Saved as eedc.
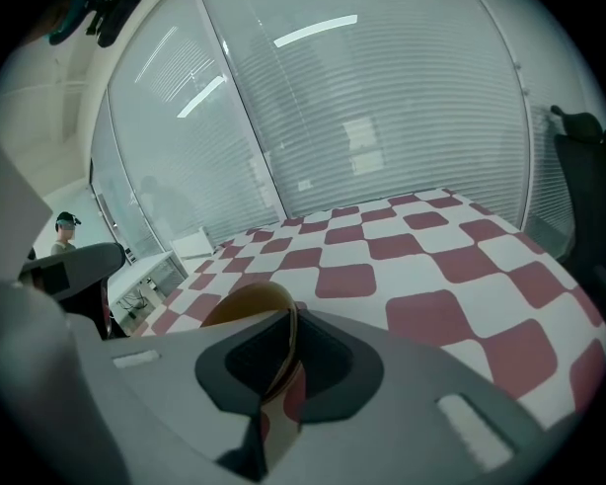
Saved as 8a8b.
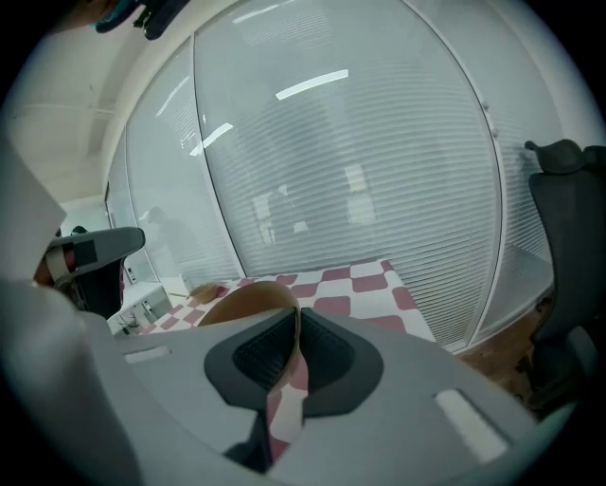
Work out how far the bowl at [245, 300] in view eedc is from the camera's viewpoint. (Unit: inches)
5.6 inches.
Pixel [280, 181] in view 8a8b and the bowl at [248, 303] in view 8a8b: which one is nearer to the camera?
The bowl at [248, 303] in view 8a8b.
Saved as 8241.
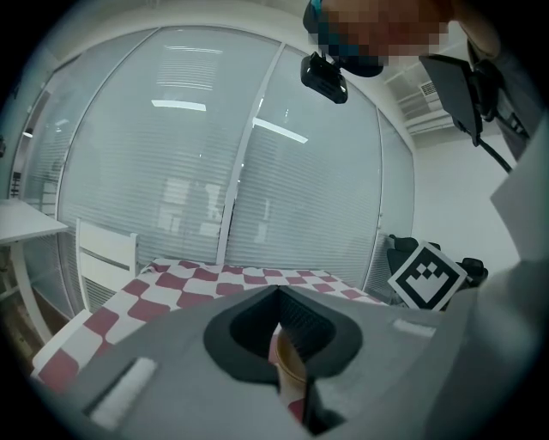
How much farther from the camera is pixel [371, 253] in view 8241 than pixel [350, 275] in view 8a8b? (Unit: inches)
19.8 inches.
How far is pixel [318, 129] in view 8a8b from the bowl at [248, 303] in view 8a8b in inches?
17.8 inches.
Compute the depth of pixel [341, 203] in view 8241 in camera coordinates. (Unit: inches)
28.1 inches.
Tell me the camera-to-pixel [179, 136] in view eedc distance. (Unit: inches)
17.3 inches.
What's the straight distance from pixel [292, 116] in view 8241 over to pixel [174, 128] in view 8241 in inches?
22.4 inches.
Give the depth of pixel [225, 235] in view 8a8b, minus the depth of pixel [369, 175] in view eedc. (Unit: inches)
4.8 inches.
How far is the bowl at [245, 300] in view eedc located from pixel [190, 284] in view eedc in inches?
12.7 inches.
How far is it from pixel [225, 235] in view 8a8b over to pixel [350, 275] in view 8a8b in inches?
19.0 inches.
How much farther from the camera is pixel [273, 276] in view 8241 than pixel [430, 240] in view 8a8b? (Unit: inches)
5.6 inches.
